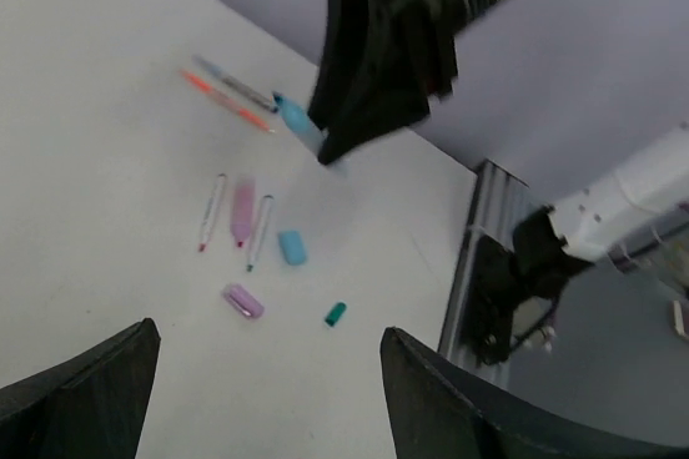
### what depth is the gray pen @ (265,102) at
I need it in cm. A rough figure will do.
About 68 cm.

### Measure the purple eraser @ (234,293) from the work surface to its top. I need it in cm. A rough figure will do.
About 2 cm.

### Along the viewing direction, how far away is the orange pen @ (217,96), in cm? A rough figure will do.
About 65 cm.

